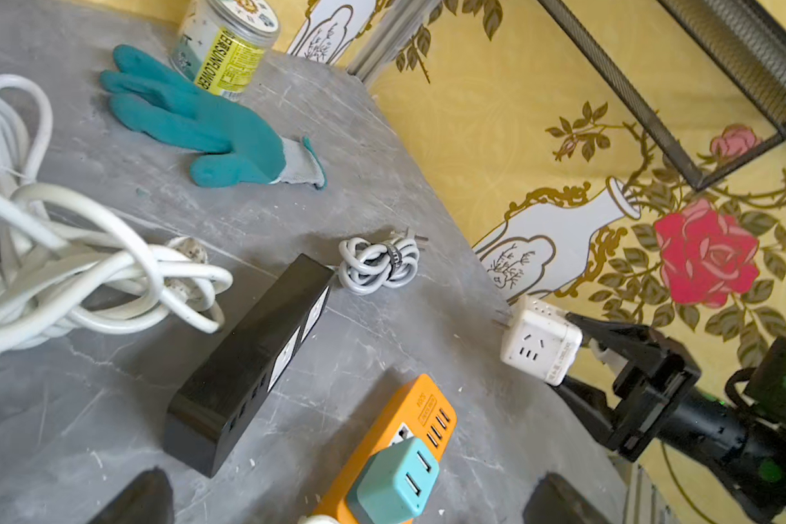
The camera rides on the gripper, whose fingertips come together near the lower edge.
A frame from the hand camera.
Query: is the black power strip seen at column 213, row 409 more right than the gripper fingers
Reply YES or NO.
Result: NO
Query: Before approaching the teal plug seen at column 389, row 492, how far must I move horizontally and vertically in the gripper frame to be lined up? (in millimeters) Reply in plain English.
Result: The in-plane displacement from the gripper axis to the teal plug seen at column 389, row 492 amounts to 25 mm to the right and 134 mm down.
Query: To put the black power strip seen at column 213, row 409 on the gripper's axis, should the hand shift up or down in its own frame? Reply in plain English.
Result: In the tool frame, the vertical direction toward the black power strip seen at column 213, row 409 is down.
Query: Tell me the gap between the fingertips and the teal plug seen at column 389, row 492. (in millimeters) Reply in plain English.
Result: The Euclidean distance from the gripper fingertips to the teal plug seen at column 389, row 492 is 167 mm.
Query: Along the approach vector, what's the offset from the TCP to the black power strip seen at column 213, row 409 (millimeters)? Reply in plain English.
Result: Counting only the direction the gripper points, the black power strip seen at column 213, row 409 is ahead of the jaw tips by 100 mm.
